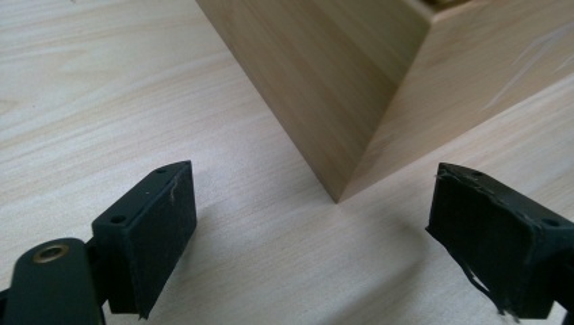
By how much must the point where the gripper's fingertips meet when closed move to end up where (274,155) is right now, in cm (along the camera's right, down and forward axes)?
(-1.5, -1.0, 0.3)

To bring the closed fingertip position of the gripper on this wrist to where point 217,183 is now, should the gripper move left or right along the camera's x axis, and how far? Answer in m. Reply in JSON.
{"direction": "left", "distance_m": 0.036}

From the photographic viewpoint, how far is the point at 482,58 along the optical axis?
2.61 inches

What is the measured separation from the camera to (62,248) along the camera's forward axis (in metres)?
0.057

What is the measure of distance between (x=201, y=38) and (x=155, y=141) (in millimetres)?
64

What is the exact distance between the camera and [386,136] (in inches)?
2.94

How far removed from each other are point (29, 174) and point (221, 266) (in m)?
0.081

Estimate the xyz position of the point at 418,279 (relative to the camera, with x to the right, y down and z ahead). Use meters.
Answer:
(0.043, 0.038, 0.096)

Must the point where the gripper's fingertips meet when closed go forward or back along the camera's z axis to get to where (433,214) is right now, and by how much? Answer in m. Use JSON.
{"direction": "back", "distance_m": 0.024}

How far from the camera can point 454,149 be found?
4.81 inches

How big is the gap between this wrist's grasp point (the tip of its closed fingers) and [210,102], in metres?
0.057

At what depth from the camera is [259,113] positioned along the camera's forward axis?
127 mm

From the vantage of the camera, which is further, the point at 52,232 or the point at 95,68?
the point at 95,68

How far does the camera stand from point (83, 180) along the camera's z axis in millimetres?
108

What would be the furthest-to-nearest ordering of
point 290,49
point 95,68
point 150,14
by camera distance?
point 150,14 > point 95,68 > point 290,49

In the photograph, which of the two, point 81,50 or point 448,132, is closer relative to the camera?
point 448,132

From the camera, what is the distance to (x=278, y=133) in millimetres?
122

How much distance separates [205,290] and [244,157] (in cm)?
4.9

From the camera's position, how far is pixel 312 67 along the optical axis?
0.080 metres

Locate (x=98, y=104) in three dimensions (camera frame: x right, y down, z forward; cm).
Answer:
(-8.1, -2.5, 12.6)

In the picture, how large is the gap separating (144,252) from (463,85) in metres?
0.086

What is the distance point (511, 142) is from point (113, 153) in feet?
0.540

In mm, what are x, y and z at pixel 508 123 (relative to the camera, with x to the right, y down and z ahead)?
(99, -17, 131)

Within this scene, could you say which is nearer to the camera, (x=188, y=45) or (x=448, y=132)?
(x=448, y=132)

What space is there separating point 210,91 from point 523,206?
118 millimetres

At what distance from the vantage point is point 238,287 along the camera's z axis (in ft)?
0.303

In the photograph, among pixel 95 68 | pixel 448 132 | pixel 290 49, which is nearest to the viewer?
pixel 290 49
